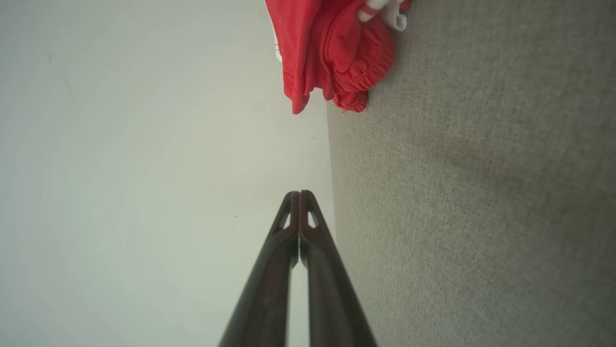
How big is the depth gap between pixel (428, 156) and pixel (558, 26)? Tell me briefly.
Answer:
8.4 cm.
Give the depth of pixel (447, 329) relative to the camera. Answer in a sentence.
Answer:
That's 17.6 cm.
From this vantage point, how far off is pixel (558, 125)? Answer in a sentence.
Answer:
I'd estimate 8.6 cm.
